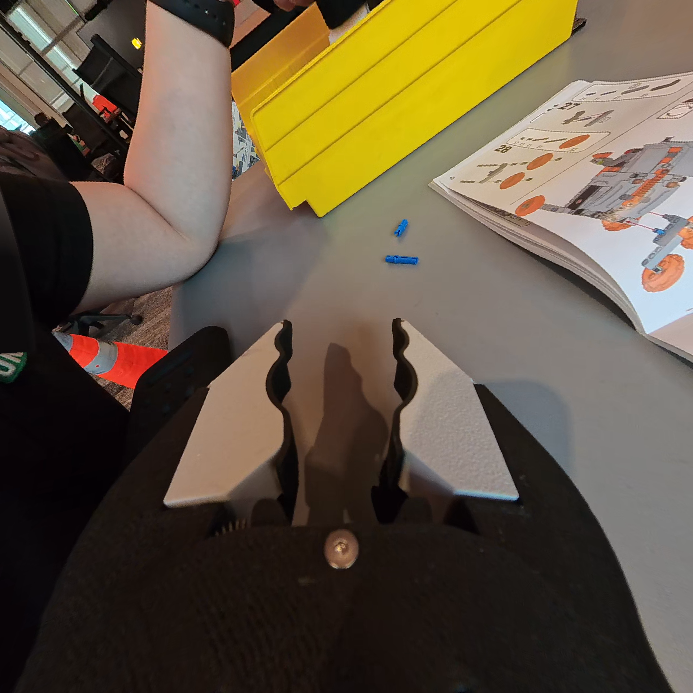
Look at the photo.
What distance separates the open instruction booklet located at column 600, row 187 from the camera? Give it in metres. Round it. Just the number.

0.14

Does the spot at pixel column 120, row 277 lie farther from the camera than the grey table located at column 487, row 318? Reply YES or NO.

YES

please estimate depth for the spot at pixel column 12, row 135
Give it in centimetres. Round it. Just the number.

183

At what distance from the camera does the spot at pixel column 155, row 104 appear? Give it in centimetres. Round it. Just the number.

26

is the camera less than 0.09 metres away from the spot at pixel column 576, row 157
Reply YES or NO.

NO

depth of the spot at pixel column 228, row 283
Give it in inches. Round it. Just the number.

12

